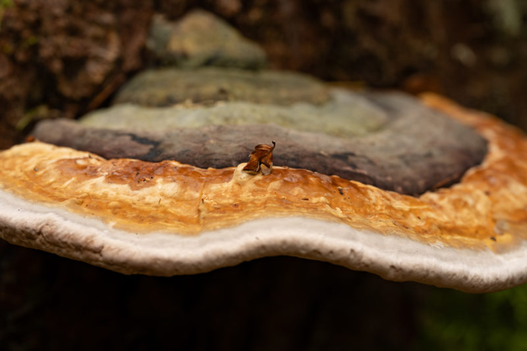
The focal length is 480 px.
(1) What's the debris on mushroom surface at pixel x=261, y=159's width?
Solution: 0.007 m
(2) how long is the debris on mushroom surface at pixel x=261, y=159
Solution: 0.011 m
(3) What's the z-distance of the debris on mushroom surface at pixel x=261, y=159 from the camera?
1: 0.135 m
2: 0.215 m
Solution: 1
